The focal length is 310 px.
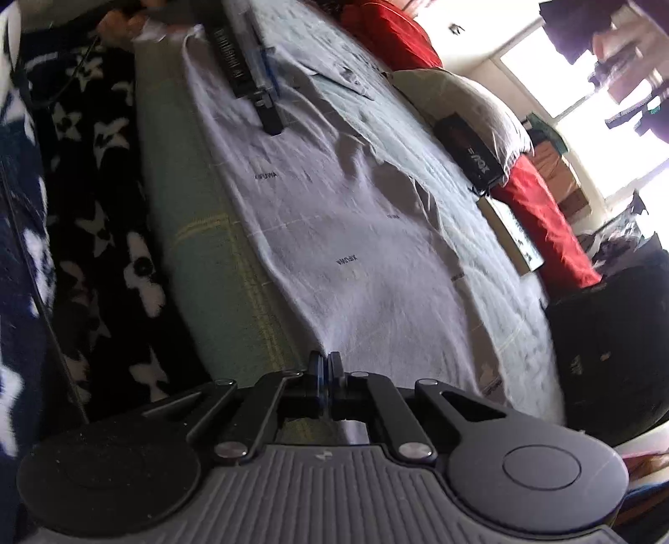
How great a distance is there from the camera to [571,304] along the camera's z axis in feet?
1.838

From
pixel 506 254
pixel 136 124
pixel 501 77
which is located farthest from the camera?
pixel 501 77

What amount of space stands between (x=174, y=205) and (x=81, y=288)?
4.52 inches

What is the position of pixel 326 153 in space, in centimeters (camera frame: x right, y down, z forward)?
(0.2, -11.9, 26.0)

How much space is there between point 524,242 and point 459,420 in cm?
72.6

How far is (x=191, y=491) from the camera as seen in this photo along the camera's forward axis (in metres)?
0.043

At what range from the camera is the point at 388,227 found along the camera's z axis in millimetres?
259

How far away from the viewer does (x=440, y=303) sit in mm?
255

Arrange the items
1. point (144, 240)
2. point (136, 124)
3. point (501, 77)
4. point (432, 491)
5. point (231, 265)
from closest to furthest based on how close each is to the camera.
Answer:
point (432, 491) < point (231, 265) < point (144, 240) < point (136, 124) < point (501, 77)

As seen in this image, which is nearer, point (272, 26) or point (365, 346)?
point (365, 346)

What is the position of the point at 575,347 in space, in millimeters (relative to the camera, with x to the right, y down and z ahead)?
(539, 127, 504)

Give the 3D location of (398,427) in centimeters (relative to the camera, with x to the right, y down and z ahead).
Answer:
(1.7, 3.2, 6.5)

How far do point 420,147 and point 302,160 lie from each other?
0.335 metres

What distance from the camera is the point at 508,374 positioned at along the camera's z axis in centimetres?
30.5

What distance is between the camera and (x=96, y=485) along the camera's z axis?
0.037 metres

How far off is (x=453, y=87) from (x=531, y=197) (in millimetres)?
412

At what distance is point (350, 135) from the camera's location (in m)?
0.301

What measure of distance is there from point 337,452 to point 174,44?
1.195ft

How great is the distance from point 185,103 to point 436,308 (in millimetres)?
265

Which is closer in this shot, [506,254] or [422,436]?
[422,436]

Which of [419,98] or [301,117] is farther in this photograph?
[419,98]

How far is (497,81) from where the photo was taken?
1899mm

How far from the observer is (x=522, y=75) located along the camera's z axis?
1780mm
